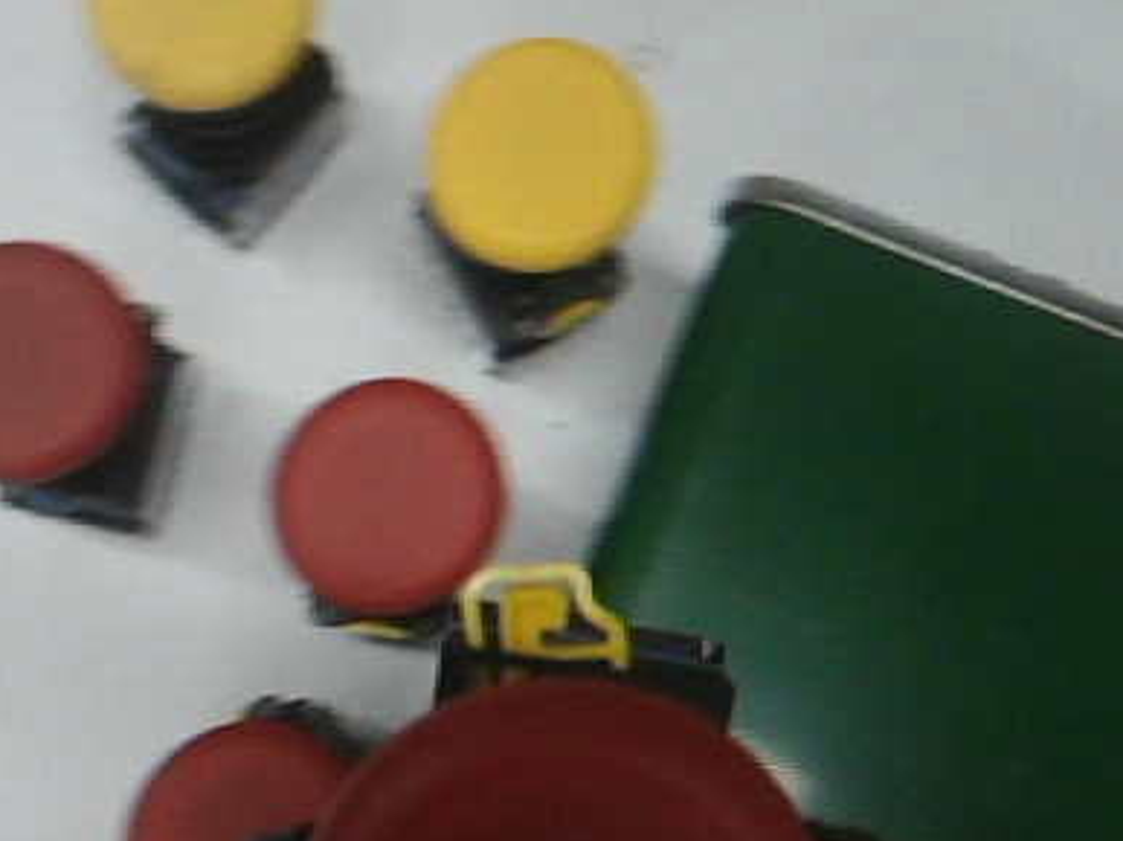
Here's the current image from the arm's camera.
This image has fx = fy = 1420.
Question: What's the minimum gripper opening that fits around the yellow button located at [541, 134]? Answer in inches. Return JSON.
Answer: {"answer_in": 1.4}

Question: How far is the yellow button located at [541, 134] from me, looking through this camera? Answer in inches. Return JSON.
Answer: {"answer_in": 9.1}

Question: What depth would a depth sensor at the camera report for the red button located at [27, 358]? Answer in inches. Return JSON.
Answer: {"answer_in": 8.8}

